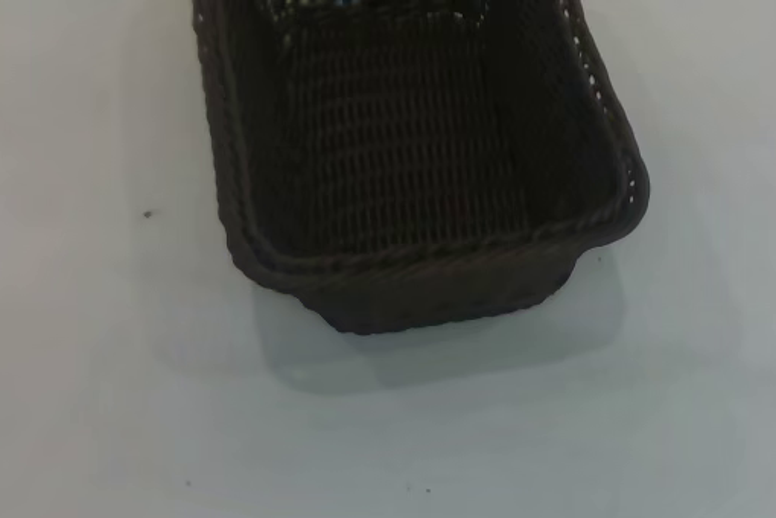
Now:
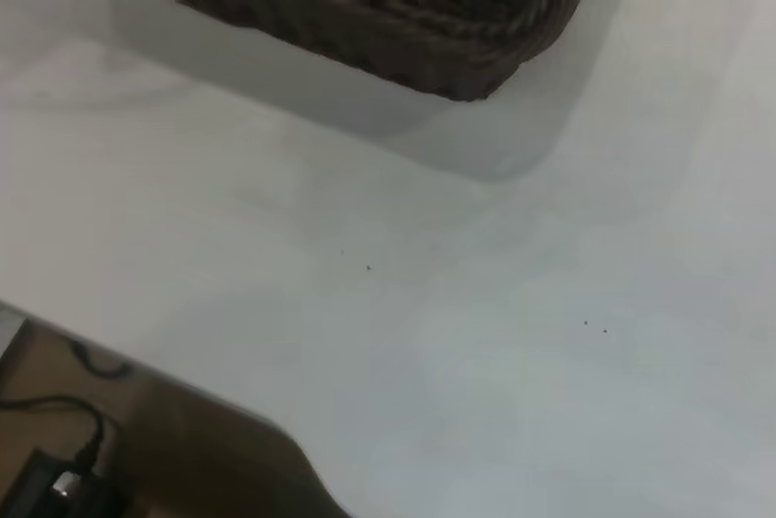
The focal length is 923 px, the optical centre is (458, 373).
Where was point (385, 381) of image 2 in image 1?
out of view
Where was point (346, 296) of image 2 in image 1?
[170, 514]
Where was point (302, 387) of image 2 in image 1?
out of view
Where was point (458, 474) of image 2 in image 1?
out of view
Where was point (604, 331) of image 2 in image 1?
[426, 491]
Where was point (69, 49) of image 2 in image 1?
out of view
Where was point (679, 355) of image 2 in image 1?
[498, 498]
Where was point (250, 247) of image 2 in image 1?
[64, 488]
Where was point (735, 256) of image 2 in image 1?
[527, 400]
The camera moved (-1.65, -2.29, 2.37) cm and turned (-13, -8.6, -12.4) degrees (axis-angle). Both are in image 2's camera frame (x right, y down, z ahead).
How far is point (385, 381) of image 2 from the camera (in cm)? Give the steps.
Same point in image 1: out of view, so can't triangulate
Depth by eye ≈ 42.5 cm
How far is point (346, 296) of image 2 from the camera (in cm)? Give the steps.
Same point in image 1: (170, 514)
Lens distortion: small
Without the rotation = (170, 514) rotated by (13, 8.6, 12.4) degrees = (316, 255)
Shift in y = 255 − 296 = -41 px
Pixels from centre = 255 − 373 = -118 px
Depth = (focal length × move down − pixels from centre × move ahead) / shift = (923 × (-2.29) − (-118) × 2.37) / (-41) = (-2113.67 − (-279.66)) / (-41) = -1834.01 / (-41) = 44.7 cm
